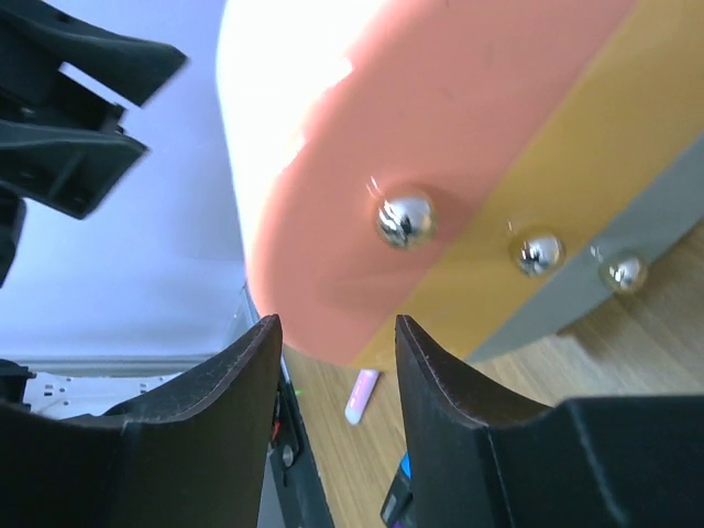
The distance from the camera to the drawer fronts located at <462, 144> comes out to 15 cm.
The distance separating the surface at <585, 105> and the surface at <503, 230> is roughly 6 cm.
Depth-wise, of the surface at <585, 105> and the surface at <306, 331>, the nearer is the surface at <585, 105>.
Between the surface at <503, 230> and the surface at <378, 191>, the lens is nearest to the surface at <378, 191>.
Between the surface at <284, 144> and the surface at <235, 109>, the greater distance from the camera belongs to the surface at <235, 109>.
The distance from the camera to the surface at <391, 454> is 46 cm.
